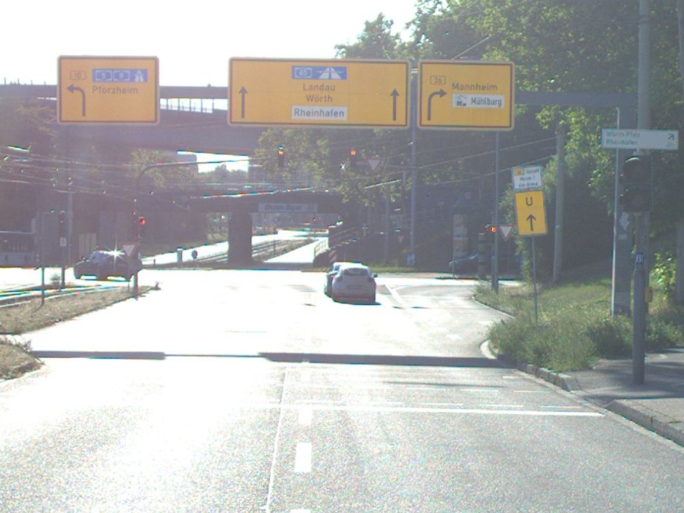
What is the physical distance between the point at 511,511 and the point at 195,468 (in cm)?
345

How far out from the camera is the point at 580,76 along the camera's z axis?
239 feet

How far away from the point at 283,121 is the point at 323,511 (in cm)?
4702

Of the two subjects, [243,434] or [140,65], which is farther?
[140,65]

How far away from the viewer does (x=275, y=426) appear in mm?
23291

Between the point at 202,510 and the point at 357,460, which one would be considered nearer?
the point at 202,510

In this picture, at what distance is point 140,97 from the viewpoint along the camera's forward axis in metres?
62.1

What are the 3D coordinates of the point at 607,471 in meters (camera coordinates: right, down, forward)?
(2.04, 1.64, 19.06)

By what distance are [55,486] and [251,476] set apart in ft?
5.69

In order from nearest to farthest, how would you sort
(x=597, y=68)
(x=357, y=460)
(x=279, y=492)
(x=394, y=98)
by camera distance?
(x=279, y=492), (x=357, y=460), (x=394, y=98), (x=597, y=68)

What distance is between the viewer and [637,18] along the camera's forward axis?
238 ft

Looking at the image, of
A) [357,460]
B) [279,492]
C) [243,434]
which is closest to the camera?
[279,492]

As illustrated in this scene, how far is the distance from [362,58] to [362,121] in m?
1.54

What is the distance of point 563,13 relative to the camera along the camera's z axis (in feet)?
249

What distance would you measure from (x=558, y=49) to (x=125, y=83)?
49.4 feet

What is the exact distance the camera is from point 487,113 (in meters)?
62.0

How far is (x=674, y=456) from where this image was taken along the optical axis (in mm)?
20814

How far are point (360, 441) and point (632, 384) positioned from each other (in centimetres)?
1199

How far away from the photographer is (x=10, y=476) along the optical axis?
685 inches

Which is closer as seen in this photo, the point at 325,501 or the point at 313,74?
the point at 325,501

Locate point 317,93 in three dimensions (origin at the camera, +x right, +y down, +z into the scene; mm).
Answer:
(-608, -4014, 62084)

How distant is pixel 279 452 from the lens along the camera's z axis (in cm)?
1999

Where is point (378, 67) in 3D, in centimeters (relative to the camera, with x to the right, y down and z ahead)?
(92, -468, 6204)
